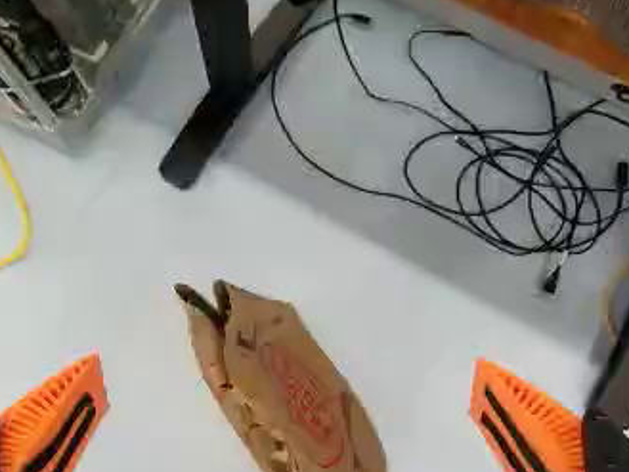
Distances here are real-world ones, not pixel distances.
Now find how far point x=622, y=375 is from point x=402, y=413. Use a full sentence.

The distance from point x=402, y=413 to point x=622, y=375 is 38 cm.

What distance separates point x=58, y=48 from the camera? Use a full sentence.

Point x=58, y=48 sits 73 cm from the camera.

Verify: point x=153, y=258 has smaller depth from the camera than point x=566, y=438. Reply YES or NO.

NO

